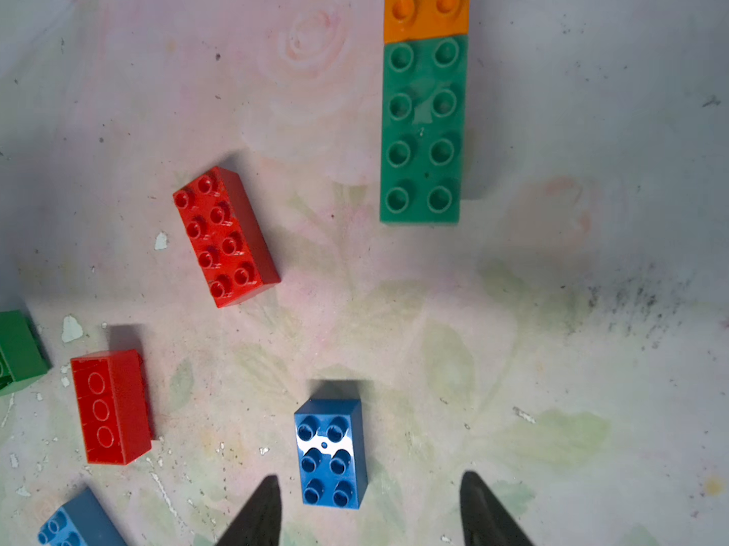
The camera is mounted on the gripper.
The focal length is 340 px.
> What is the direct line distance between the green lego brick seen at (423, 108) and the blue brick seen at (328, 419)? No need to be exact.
14 cm
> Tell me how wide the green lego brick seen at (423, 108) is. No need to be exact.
3 cm
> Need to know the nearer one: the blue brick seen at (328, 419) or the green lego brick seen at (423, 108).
The green lego brick
